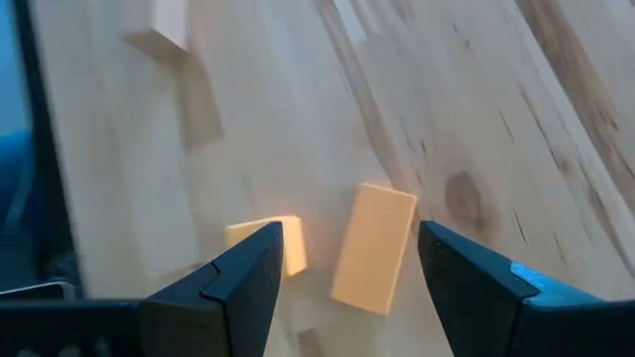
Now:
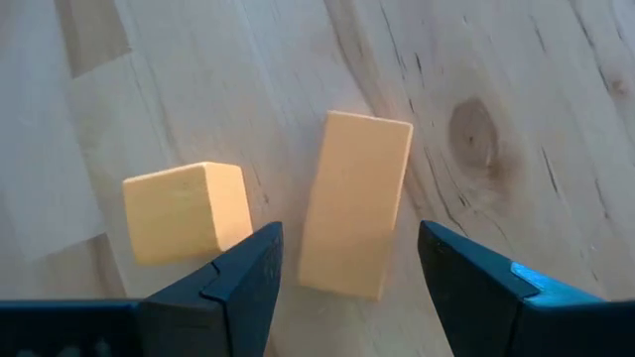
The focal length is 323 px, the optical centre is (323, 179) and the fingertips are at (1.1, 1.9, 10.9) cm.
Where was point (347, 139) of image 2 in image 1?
[372, 206]
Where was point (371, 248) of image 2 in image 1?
[385, 277]
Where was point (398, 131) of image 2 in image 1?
[406, 200]
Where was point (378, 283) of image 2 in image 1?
[387, 297]
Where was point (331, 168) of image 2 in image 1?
[361, 225]
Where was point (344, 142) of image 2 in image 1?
[370, 208]
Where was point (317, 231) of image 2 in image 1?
[348, 264]
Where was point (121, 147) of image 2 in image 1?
[218, 204]
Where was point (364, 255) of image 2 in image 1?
[381, 282]
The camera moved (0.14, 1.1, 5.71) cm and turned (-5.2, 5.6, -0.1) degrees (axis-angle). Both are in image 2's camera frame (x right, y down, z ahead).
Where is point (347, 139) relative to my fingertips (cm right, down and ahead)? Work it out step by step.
Same point in image 1: (372, 206)
Lens distortion: small
With the camera's turn undone = (372, 206) rotated by (5.2, -5.6, 0.1) degrees = (340, 177)
Parallax in y = 177 - 139 = 38 px
Pixels from centre = 177 - 179 = -2 px
Depth = (focal length * move down - pixels from centre * move ahead) / parallax = (323 * 1.1 - (-2) * 5.71) / 38 = (355.3 - (-11.42)) / 38 = 366.72 / 38 = 9.7 cm
Right of the camera = (x - centre x) * depth / focal length = (347 - 323) * 9.7 / 323 = 0.7 cm
Down from the camera = (y - centre y) * depth / focal length = (139 - 179) * 9.7 / 323 = -1.2 cm
From the fingertips = (right, down, depth) - fingertips = (0.7, -1.2, 9.7) - (1.1, 1.9, 10.9) = (-0.4, -3.1, -1.2) cm
Would closing now pinch that exact spot? no
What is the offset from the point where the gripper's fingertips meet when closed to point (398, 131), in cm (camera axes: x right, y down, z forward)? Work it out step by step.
Same point in image 1: (406, 200)
Lens distortion: small
With the camera's turn undone = (406, 200) rotated by (5.2, -5.6, 0.1) degrees = (373, 171)
Parallax in y = 171 - 131 = 40 px
Pixels from centre = 171 - 179 = -8 px
Depth = (focal length * move down - pixels from centre * move ahead) / parallax = (323 * 1.1 - (-8) * 5.71) / 40 = (355.3 - (-45.68)) / 40 = 400.98 / 40 = 10.0 cm
Right of the camera = (x - centre x) * depth / focal length = (398 - 323) * 10.0 / 323 = 2.3 cm
Down from the camera = (y - centre y) * depth / focal length = (131 - 179) * 10.0 / 323 = -1.5 cm
From the fingertips = (right, down, depth) - fingertips = (2.3, -1.5, 10.0) - (1.1, 1.9, 10.9) = (1.2, -3.4, -0.9) cm
Would closing now pinch that exact spot? no
